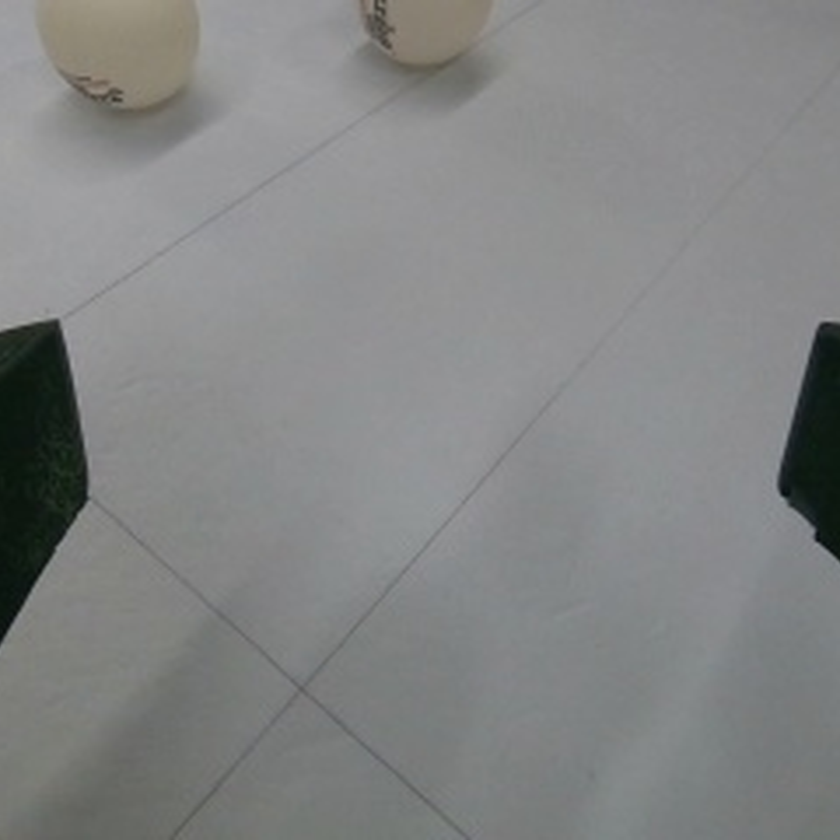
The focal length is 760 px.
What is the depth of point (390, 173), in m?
0.199
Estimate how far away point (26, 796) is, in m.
0.109
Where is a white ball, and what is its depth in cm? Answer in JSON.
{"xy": [120, 43], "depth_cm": 18.2}
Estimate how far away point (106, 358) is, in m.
0.157
